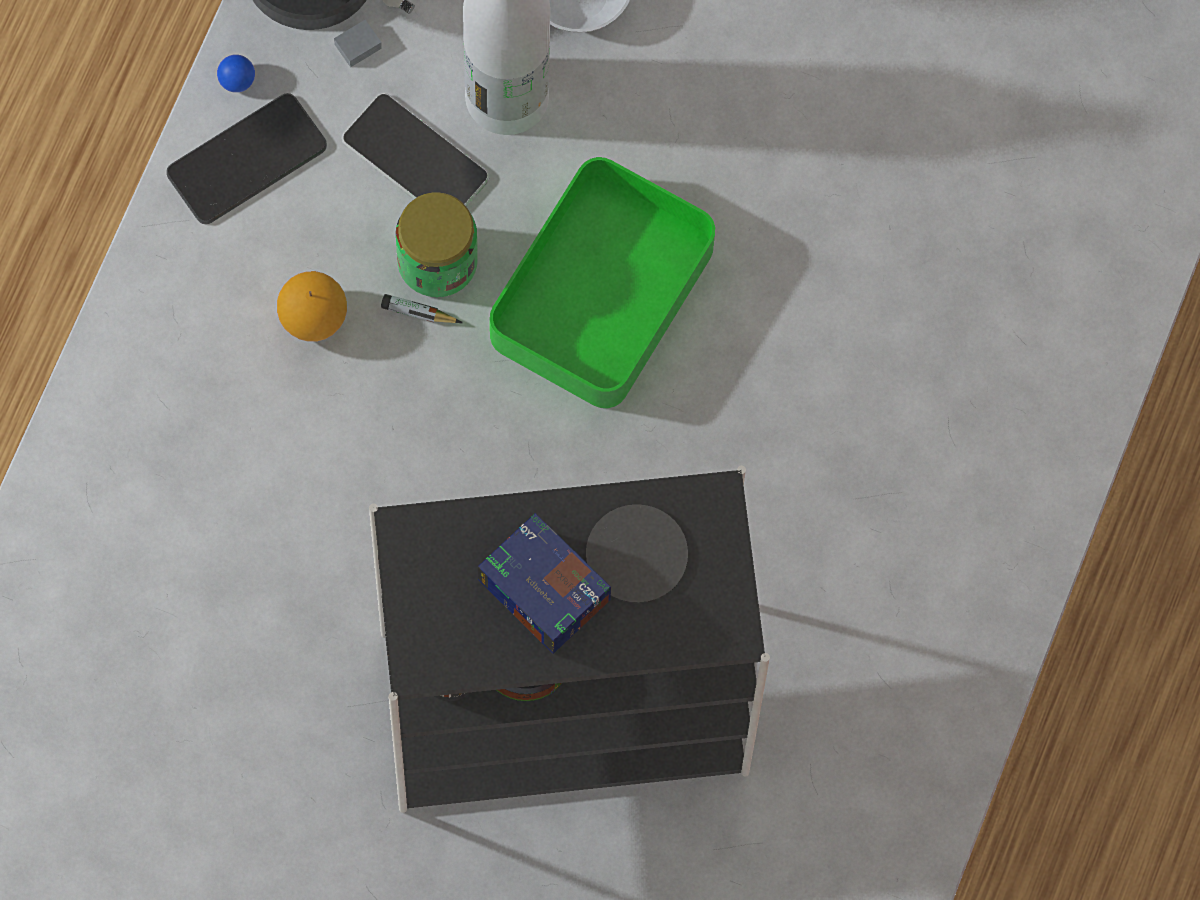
Question: How far from the camera would you say the box at (544, 583) is?
Answer: Approx. 4.62 meters

Question: What's the distance from my viewpoint to the jar at (436, 245)?
Answer: Approx. 5.12 meters

Question: Depth reading at the ball at (236, 73)?
Answer: Approx. 5.24 meters

Question: How far would I have to move to get from the box at (544, 583) to the ball at (236, 73) in a straight line?
Answer: Approx. 0.87 meters

